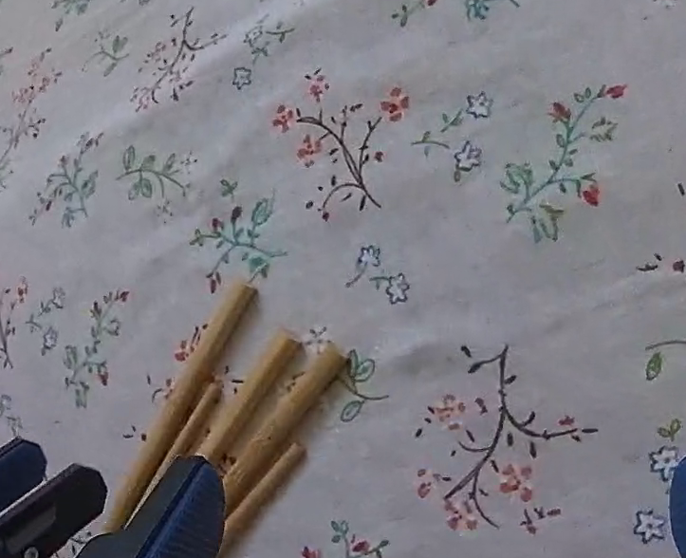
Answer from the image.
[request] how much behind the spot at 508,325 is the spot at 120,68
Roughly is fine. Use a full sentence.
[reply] The distance from the camera to the spot at 120,68 minus the distance to the spot at 508,325 comes out to 0.12 m.
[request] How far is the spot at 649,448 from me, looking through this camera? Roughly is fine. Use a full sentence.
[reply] From the viewpoint of this photo, the spot at 649,448 is 0.18 m away.
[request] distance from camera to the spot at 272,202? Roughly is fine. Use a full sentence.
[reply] The depth of the spot at 272,202 is 0.25 m.
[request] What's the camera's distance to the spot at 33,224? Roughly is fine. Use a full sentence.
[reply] The distance from the camera to the spot at 33,224 is 0.32 m.
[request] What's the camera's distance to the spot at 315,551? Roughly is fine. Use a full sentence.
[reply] The spot at 315,551 is at a depth of 0.22 m.
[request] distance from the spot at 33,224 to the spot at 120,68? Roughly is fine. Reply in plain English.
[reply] Straight-line distance, the spot at 33,224 to the spot at 120,68: 0.08 m.
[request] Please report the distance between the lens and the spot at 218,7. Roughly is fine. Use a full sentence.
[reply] From the lens, the spot at 218,7 is about 0.29 m away.
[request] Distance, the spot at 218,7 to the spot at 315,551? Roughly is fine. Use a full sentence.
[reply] The real-world distance between the spot at 218,7 and the spot at 315,551 is approximately 0.22 m.
